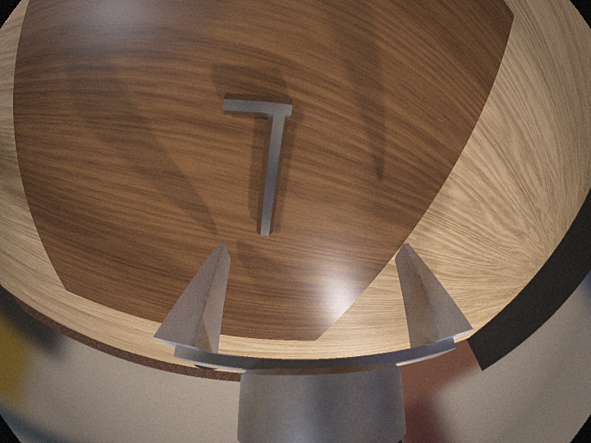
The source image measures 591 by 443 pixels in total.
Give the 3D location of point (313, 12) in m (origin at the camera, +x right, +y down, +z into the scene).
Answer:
(0.008, -0.089, 0.063)

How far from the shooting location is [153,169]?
0.096 metres

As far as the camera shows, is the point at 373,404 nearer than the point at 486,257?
Yes

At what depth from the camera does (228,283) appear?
154 mm

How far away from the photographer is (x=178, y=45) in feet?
0.208

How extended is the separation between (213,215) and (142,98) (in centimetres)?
7.4

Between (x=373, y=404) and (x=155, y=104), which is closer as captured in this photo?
(x=373, y=404)

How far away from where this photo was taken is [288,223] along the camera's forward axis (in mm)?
128

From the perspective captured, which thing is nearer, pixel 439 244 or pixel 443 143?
pixel 443 143

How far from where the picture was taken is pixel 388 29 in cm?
6.8

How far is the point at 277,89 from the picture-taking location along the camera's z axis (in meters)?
0.084

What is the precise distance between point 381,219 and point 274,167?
80 mm

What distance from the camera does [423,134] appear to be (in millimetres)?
103

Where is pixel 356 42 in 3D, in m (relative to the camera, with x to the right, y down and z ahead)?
(0.028, -0.081, 0.073)

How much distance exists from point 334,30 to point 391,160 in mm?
74

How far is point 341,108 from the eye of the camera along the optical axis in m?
0.092

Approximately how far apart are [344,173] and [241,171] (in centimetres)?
5.4
